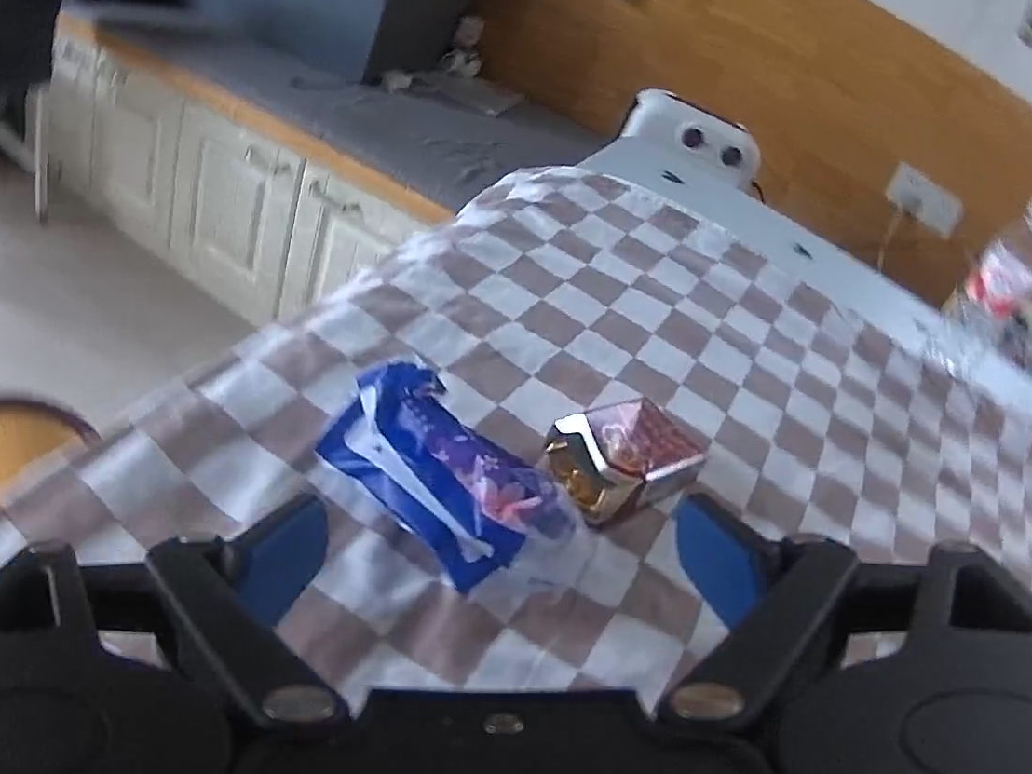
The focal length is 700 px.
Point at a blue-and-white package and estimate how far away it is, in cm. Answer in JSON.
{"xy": [485, 509], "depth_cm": 26.4}
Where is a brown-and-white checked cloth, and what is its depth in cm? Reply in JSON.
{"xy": [568, 290], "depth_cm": 50.8}
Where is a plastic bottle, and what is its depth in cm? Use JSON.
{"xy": [1008, 273], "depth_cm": 53.0}
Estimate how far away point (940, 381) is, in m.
0.576
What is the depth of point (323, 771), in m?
0.047
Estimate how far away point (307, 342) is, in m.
0.371
